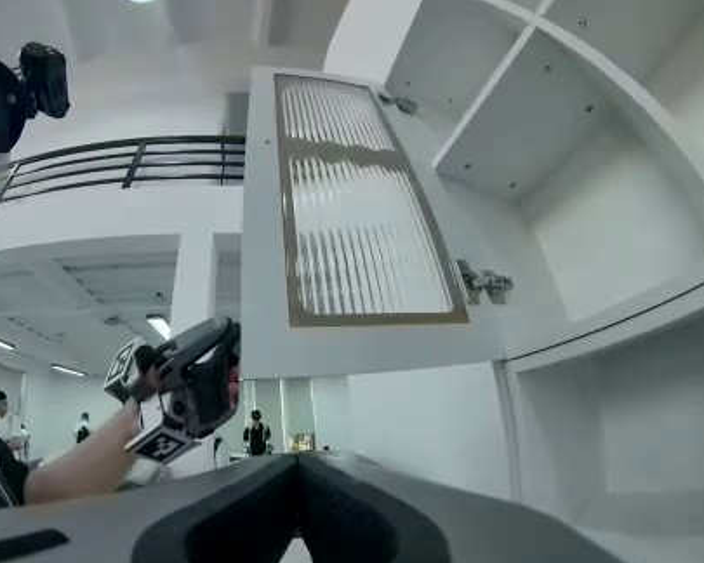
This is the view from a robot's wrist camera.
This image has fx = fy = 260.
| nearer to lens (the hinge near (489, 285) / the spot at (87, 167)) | the hinge near (489, 285) |
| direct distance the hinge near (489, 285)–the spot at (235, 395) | 34.6 centimetres |
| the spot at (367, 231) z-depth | 31.8 centimetres |
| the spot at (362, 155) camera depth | 39.9 centimetres |
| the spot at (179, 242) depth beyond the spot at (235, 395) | 125.6 centimetres |
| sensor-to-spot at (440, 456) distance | 65.5 centimetres |
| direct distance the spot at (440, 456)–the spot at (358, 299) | 66.6 centimetres |
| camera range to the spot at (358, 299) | 26.7 centimetres |
